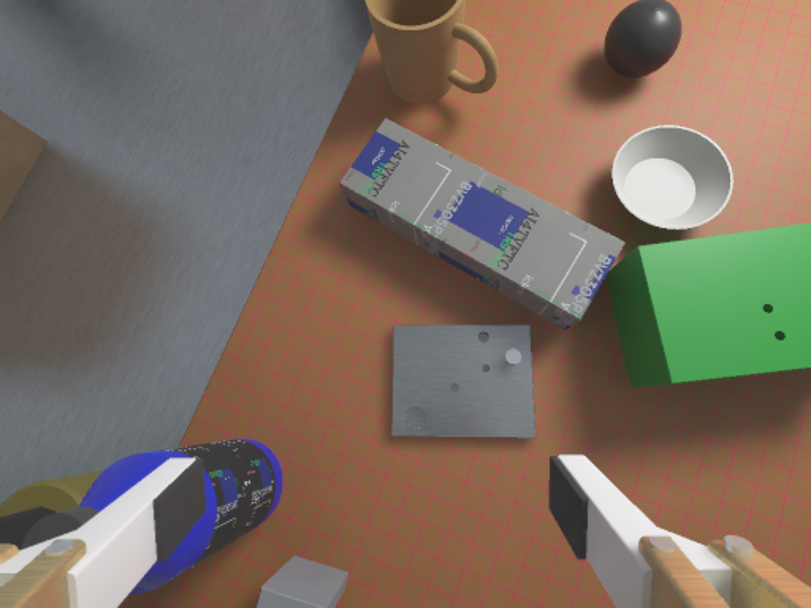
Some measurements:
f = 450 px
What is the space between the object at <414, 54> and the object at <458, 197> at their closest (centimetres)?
4.3
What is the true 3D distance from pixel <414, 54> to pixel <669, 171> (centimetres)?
22.5
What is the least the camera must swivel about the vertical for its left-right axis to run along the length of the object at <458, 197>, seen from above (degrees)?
33
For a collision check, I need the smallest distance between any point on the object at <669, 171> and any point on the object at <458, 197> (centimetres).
3.0
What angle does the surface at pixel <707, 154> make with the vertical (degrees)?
34
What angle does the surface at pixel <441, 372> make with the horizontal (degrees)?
0
